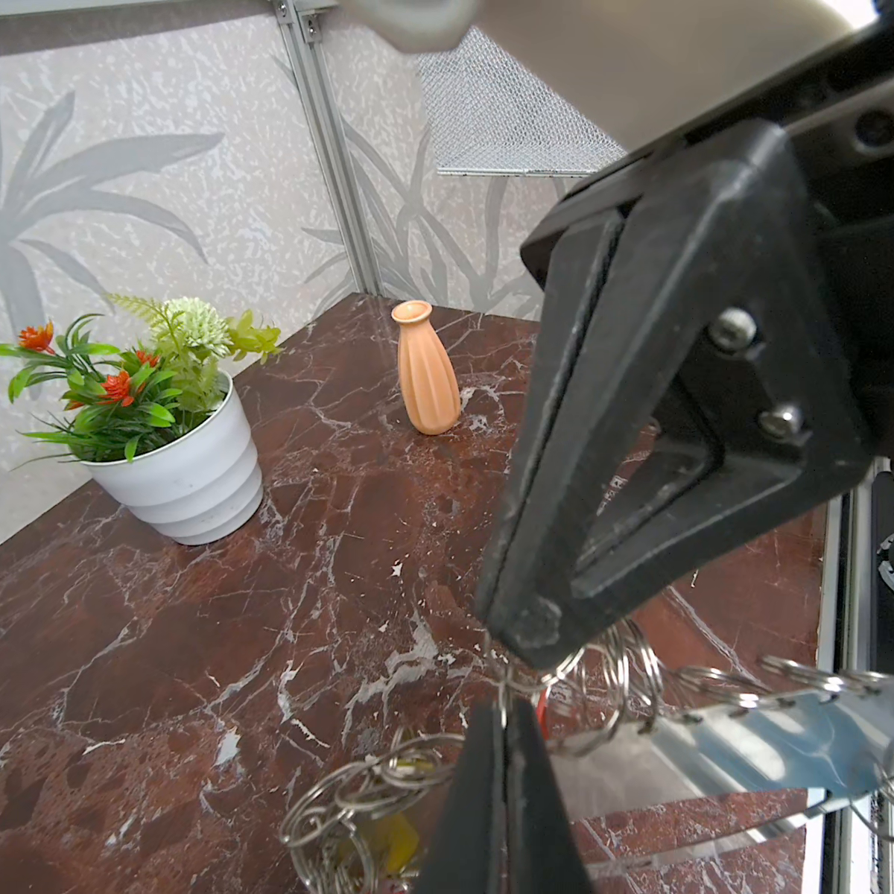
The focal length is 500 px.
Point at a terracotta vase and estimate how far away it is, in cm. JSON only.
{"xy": [425, 370], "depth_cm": 49.7}
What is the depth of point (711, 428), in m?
0.11
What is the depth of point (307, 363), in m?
0.69
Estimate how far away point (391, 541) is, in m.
0.45
